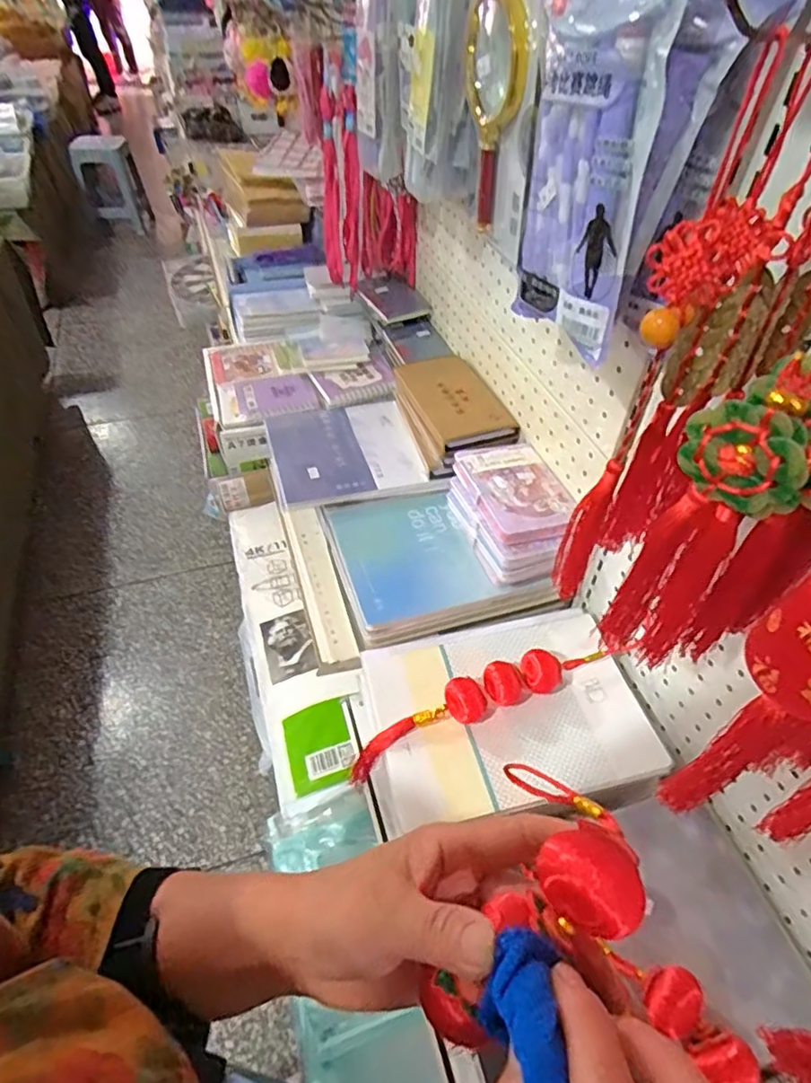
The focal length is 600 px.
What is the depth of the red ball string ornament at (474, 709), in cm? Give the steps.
Edges: (349, 776), (611, 653)
Actual span ~ 28.3 cm
Apparent span = sqrt((611 - 349)**2 + (776 - 653)**2) = 289 px
Depth = focal length * actual span / apparent span = 600 * 28.3 / 289 = 58.8 cm
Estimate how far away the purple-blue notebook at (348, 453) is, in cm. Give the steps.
Edges: (272, 472), (418, 450)
Actual span ~ 20.2 cm
Apparent span = sqrt((418 - 272)**2 + (472 - 450)**2) = 148 px
Depth = focal length * actual span / apparent span = 600 * 20.2 / 148 = 81.9 cm
